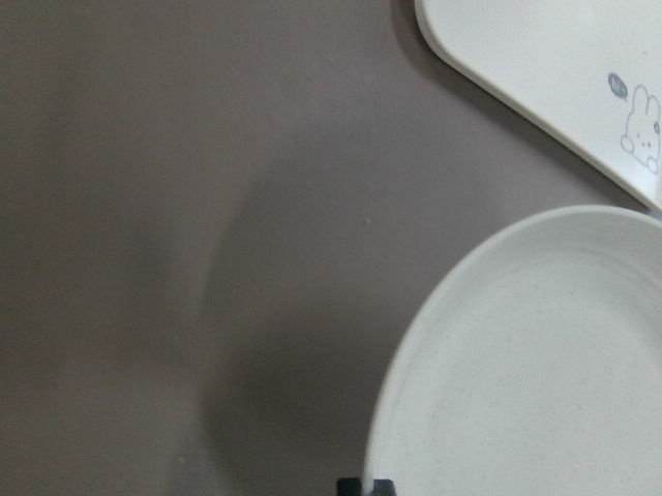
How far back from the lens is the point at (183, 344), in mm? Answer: 187 millimeters
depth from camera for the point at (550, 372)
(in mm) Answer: 195 millimeters
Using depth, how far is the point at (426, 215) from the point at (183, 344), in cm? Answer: 14 centimeters
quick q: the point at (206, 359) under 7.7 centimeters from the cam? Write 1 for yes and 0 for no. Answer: 0
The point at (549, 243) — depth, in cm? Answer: 19 centimeters
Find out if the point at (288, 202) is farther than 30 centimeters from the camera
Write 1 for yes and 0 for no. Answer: 0
